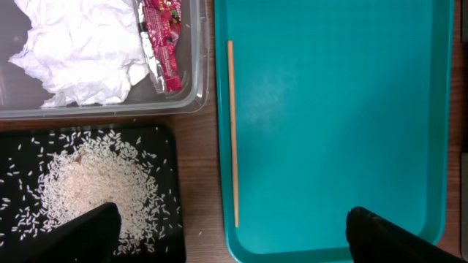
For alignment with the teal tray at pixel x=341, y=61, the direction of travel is right.
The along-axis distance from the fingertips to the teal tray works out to 249 mm.
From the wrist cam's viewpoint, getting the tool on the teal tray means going up.
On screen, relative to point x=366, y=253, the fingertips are higher.
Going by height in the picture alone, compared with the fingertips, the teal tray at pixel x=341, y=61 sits higher.
